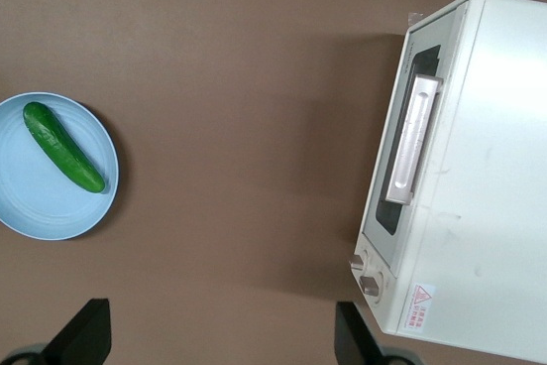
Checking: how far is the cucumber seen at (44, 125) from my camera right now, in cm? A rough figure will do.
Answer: 55 cm.
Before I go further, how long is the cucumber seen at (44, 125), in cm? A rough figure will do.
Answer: 16 cm.
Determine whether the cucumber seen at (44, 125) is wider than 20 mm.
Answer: Yes.
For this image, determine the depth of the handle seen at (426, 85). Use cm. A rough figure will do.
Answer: 38 cm.
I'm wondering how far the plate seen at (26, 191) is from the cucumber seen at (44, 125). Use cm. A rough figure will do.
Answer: 12 cm.
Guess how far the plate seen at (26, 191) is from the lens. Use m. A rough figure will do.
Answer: 0.60 m.
